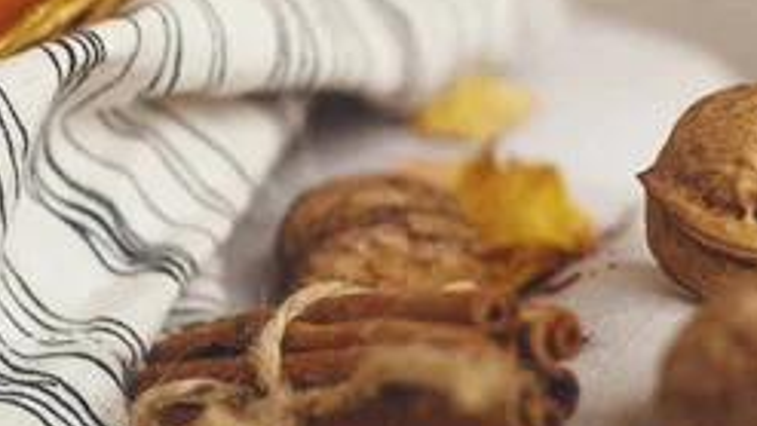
Operator: Width across the dried leaf at (x=522, y=219), please.
Robot: 0.023 m
Operator: Depth comparison between the dried leaf at (x=522, y=219) and the cinnamon stick bundle at (x=360, y=384): which is farther?
Robot: the dried leaf
